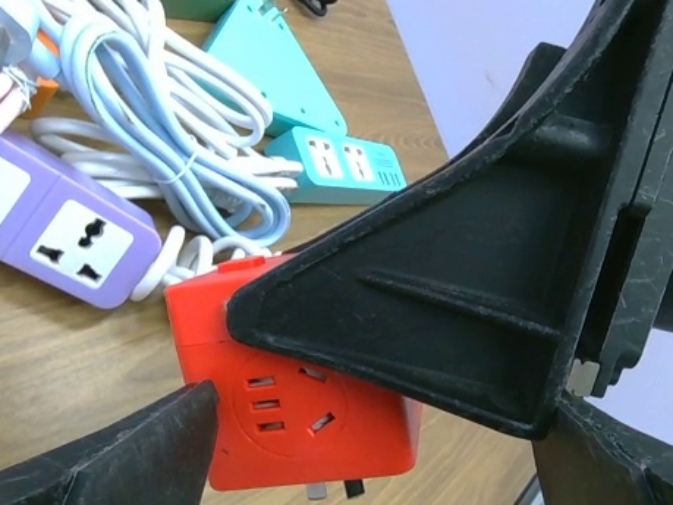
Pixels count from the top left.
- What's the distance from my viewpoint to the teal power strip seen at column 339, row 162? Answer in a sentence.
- It's about 469 mm away.
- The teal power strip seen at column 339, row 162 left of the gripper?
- yep
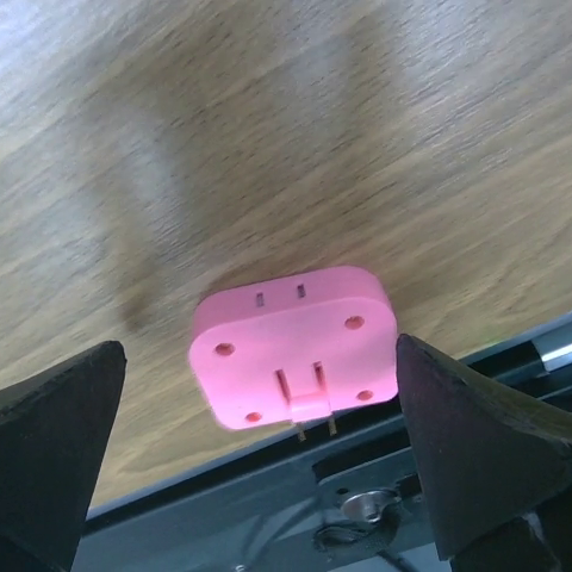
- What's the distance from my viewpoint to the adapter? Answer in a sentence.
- It's about 142 mm away.
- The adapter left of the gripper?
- nope
